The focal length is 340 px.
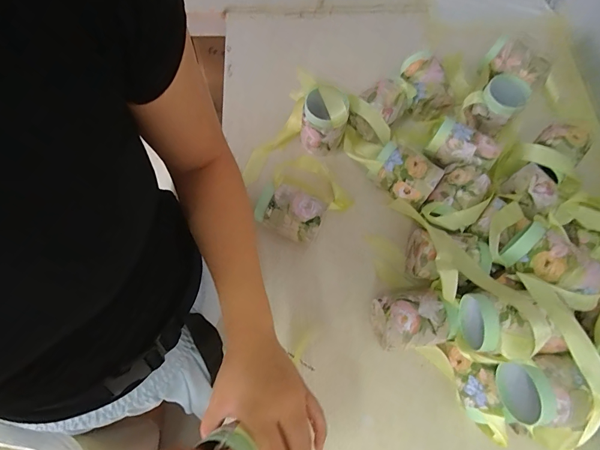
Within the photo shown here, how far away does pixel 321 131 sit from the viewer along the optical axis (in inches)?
21.22

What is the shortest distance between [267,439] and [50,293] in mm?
226

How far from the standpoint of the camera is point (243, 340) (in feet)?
1.051

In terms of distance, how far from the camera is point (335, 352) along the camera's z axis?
1.622ft

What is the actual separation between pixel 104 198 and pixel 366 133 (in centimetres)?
42.7

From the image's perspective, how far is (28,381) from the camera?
274 millimetres

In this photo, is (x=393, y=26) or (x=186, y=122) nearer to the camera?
(x=186, y=122)

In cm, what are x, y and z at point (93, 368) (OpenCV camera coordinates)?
(-18.1, 12.6, 29.7)

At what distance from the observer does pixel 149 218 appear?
1.047 ft

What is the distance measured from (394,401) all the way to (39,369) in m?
0.414

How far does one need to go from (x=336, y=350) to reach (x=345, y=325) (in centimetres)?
3.8

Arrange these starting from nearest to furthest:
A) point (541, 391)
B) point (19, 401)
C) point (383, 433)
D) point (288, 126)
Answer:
point (19, 401) < point (541, 391) < point (383, 433) < point (288, 126)

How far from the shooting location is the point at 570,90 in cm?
71.6

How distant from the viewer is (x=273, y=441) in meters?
0.271

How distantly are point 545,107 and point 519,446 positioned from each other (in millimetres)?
539

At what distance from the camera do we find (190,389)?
42.3 centimetres

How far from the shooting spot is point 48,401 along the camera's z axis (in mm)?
275

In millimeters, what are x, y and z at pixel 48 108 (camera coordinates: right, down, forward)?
(-207, -96, 277)

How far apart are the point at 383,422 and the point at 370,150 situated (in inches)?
16.28

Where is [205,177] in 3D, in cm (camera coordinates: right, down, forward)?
(-9.2, -4.6, 33.0)

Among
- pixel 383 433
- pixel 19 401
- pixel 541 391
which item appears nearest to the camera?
pixel 19 401

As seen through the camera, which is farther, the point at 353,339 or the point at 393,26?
the point at 393,26
